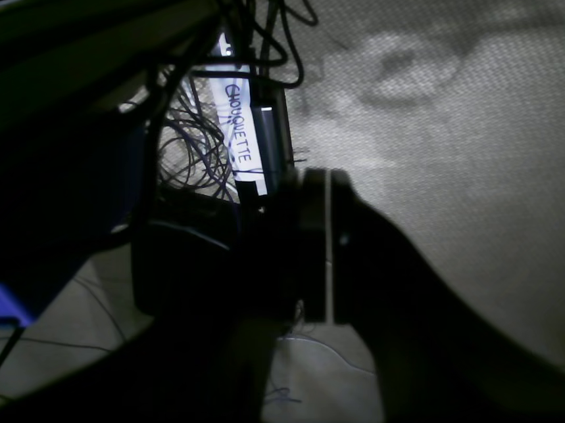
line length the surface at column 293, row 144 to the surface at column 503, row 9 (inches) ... 17.0
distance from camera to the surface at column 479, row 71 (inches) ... 24.2
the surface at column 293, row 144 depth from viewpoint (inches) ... 28.8
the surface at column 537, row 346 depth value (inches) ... 38.9
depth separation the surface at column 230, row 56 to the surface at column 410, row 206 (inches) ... 7.1
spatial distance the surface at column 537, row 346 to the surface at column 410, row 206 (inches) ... 26.2
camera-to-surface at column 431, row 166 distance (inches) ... 28.3
